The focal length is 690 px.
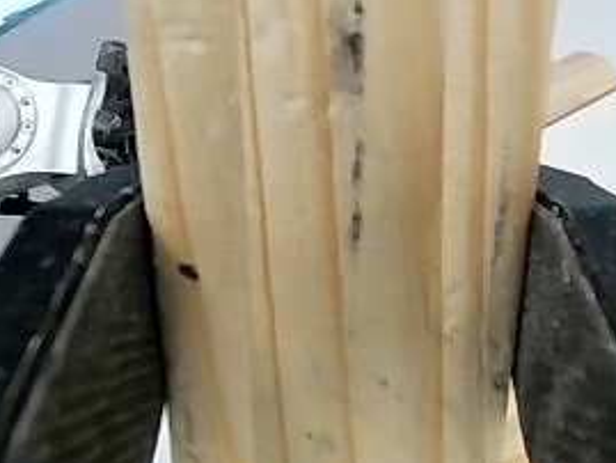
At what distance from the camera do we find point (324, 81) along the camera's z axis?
0.220ft

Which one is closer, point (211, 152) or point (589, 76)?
point (211, 152)

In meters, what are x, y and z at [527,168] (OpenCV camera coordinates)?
(0.024, -0.007, 0.074)

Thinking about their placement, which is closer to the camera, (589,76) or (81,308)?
(81,308)

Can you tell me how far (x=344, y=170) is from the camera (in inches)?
2.78

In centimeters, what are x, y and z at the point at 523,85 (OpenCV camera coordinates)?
(2.2, -1.5, 7.0)

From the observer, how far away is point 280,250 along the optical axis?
2.96 inches

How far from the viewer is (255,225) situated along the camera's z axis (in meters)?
0.07

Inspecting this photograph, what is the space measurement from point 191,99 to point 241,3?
0.01 meters

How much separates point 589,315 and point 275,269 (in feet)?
0.10

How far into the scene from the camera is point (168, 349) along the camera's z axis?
85 mm

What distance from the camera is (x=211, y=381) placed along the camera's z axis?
86 millimetres

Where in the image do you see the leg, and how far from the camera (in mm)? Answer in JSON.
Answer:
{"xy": [333, 150], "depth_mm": 70}

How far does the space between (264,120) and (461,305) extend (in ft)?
0.10

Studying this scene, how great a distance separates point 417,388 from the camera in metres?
0.08

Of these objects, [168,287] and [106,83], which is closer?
[168,287]

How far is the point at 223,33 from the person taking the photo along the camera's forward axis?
67 millimetres
